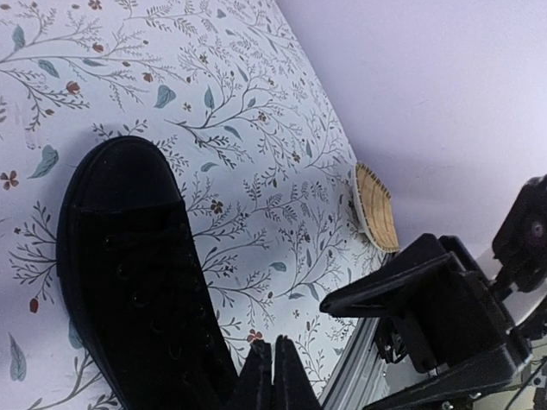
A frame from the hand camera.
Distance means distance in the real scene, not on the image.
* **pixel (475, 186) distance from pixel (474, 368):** 59.5 cm.
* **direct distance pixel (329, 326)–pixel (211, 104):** 29.5 cm.
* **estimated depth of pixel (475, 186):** 55.3 cm.
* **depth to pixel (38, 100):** 15.0 cm.
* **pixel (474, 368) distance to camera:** 9.7 cm.
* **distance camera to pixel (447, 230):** 61.5 cm.
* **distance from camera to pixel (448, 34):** 48.0 cm.
